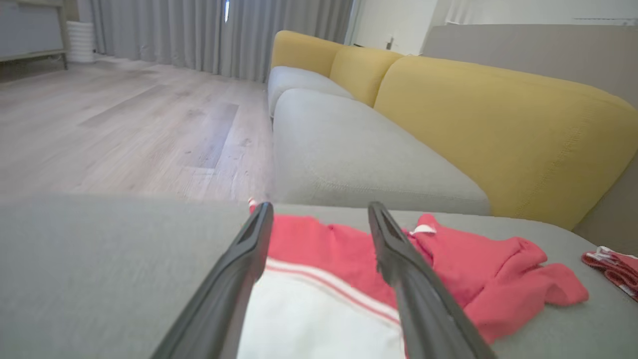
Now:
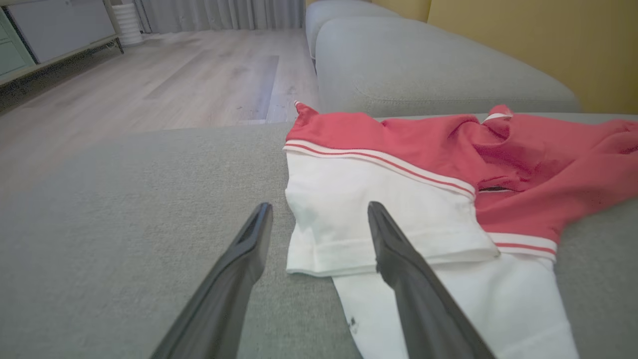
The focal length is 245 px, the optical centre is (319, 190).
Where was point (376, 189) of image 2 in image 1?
[319, 318]
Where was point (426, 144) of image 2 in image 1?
[366, 265]
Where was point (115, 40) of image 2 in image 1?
[61, 54]
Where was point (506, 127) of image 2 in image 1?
[431, 253]
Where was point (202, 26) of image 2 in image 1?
[163, 60]
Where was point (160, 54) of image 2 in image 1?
[110, 79]
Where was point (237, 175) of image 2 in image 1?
[176, 281]
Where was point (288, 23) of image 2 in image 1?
[252, 76]
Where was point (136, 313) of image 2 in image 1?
out of view
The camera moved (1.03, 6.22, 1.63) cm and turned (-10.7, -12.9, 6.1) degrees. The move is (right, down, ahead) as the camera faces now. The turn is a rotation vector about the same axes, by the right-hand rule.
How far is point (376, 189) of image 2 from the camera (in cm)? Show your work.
In image 1: (319, 318)
Lens distortion: small
Without the rotation = (319, 318) rotated by (10.7, 12.9, -6.1) degrees = (384, 264)
Shift in y = 264 - 189 = 75 px
Pixels from centre = 264 - 190 = 74 px
Depth = (focal length * move down - pixels from centre * move ahead) / shift = (245 * 6.22 - 74 * 1.63) / 75 = (1523.9 - 120.62) / 75 = 1403.28 / 75 = 18.7 cm
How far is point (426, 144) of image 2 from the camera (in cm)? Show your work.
In image 1: (366, 265)
Lens distortion: small
Without the rotation = (366, 265) rotated by (10.7, 12.9, -6.1) degrees = (430, 212)
Shift in y = 212 - 144 = 68 px
Pixels from centre = 212 - 190 = 22 px
Depth = (focal length * move down - pixels from centre * move ahead) / shift = (245 * 6.22 - 22 * 1.63) / 68 = (1523.9 - 35.86) / 68 = 1488.04 / 68 = 21.9 cm
